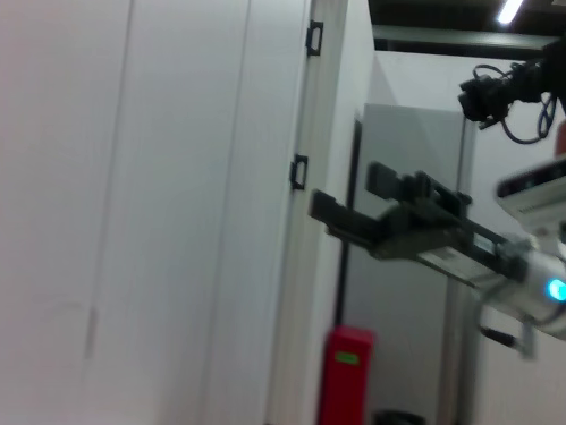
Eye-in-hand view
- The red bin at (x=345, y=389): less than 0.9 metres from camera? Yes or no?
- no
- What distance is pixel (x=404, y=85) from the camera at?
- The depth is 2.35 metres.
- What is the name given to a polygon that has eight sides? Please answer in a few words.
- An octagon
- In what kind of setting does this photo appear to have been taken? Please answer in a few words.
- An indoor space with pale walls
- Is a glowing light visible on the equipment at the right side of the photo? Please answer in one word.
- Yes
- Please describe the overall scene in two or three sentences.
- The photo shows an indoor space with a large, pale panelled surface filling the left side and grey and white surfaces behind it. Blurred dark and white mechanical equipment with a bright blue-green light extends in from the right. A red box-like object with a small green label stands near the bottom, and a lit lamp is visible at the top right.
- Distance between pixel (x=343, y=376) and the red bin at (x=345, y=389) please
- 0.03 metres
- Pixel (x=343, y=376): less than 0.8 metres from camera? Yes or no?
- no
